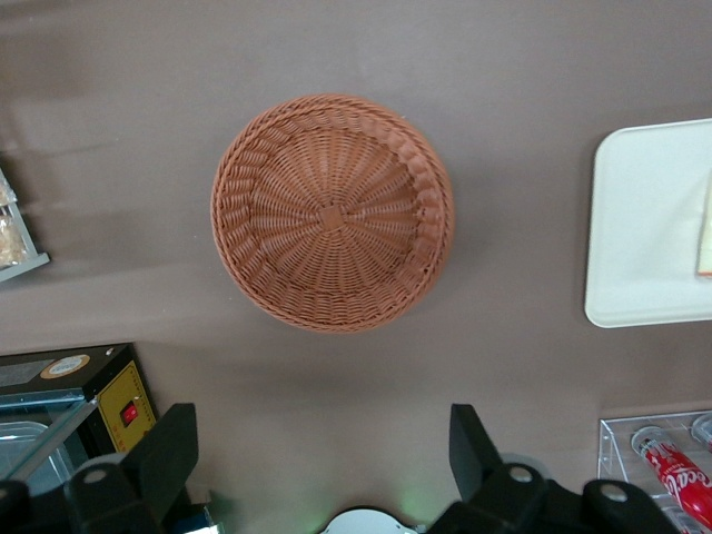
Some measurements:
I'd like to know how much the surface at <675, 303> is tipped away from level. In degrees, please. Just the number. 0
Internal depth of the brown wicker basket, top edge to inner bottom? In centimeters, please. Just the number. 4.7
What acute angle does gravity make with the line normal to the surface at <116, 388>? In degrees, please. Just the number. 89
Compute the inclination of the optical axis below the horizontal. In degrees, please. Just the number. 71
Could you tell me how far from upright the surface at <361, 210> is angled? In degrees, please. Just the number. 86
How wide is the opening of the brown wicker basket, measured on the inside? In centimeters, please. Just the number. 27.4
